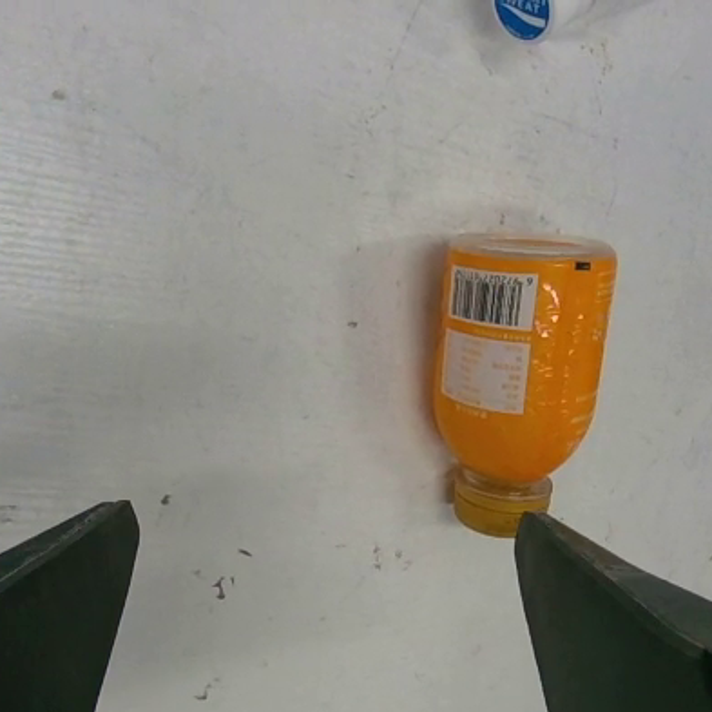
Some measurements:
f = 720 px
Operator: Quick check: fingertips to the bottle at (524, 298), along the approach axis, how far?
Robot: The bottle at (524, 298): 11.3 centimetres.
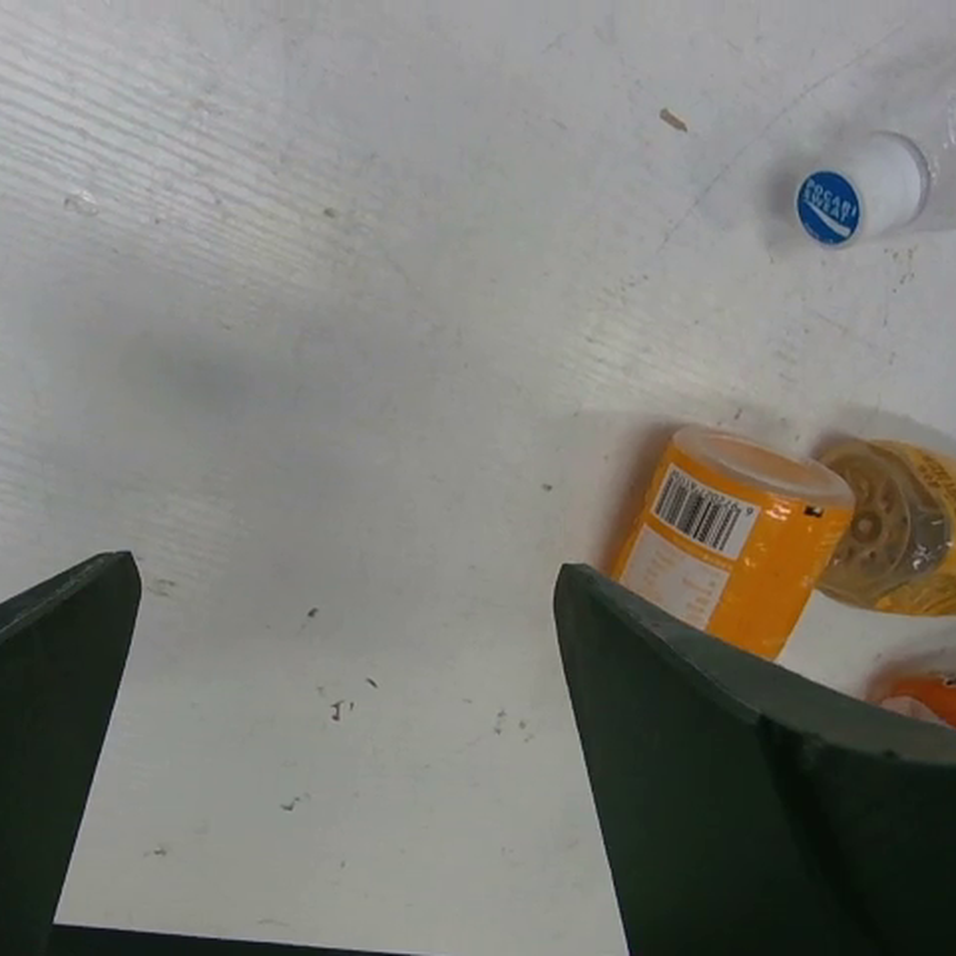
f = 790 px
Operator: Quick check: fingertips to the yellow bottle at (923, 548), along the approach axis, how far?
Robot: The yellow bottle at (923, 548): 7.8 centimetres.
